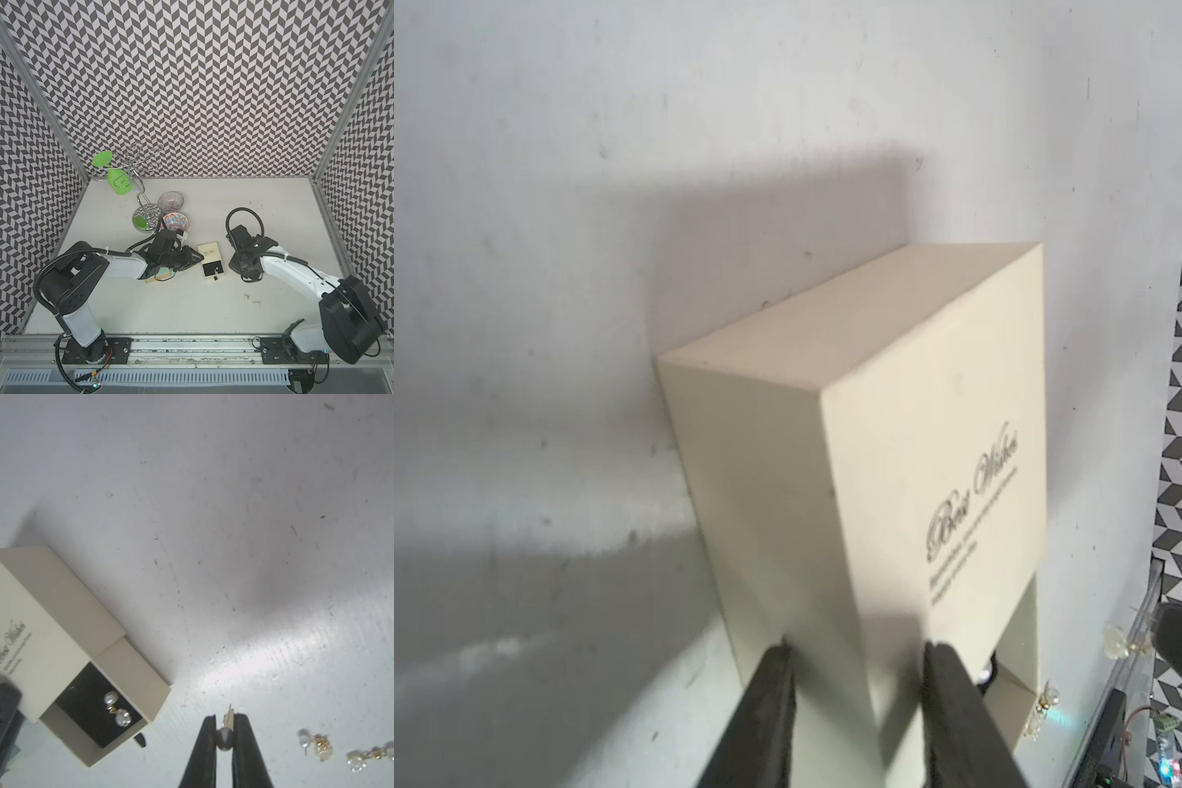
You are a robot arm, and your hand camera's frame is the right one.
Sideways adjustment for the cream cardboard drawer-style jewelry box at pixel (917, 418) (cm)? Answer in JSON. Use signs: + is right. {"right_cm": 1.7}
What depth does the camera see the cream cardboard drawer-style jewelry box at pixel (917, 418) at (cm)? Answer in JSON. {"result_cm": 9.1}
